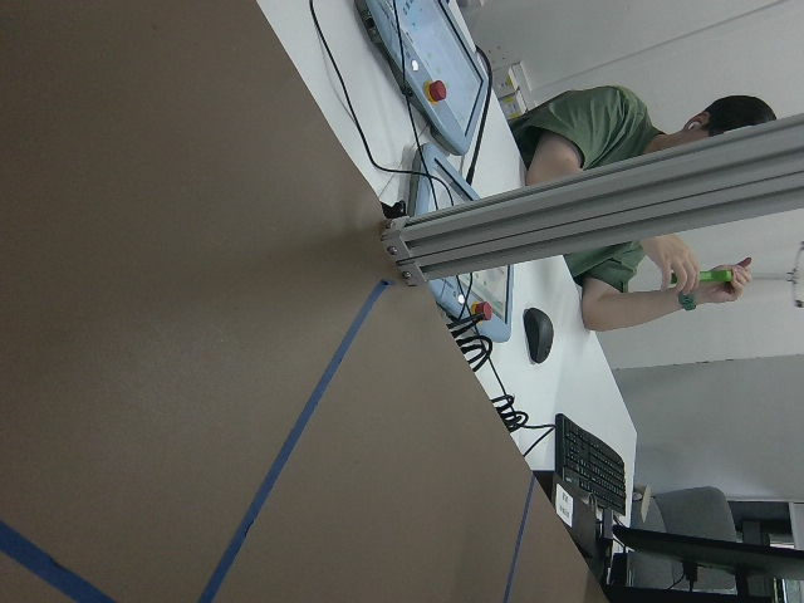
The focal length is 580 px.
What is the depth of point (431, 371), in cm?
62.5
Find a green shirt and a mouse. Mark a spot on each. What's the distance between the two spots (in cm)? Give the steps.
Green shirt: pixel (604, 119), depth ≈ 126.5 cm
Mouse: pixel (537, 320), depth ≈ 112.0 cm
Offset across the image ≈ 46.8 cm
Depth offset = 126.5 - 112.0 = 14.5 cm
Distance = √(offset across the image² + depth offset²) = √(46.8² + 14.5²) = 49.0 cm
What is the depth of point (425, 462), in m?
0.589
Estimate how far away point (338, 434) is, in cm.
48.8
